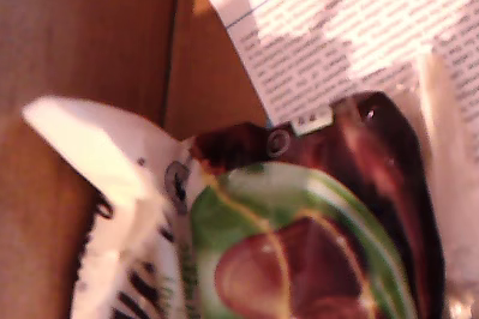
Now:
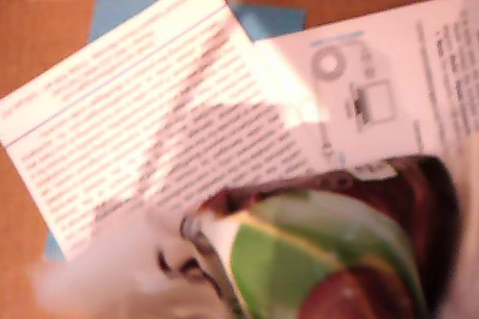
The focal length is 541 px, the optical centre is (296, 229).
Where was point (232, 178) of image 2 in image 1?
[453, 59]
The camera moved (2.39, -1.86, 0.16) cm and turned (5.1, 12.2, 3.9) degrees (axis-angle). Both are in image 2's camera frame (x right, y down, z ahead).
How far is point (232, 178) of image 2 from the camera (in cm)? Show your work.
In image 1: (453, 59)
Lens distortion: small
Without the rotation = (453, 59) rotated by (-5.1, -12.2, -3.9) degrees = (322, 110)
Shift in x = 322 - 232 = 90 px
Pixels from centre = 322 - 296 = 26 px
Depth = (focal length × move right - pixels from centre × move ahead) / shift = (541 × 2.39 - 26 × 0.16) / 90 = (1292.99 - 4.16) / 90 = 1288.83 / 90 = 14.3 cm
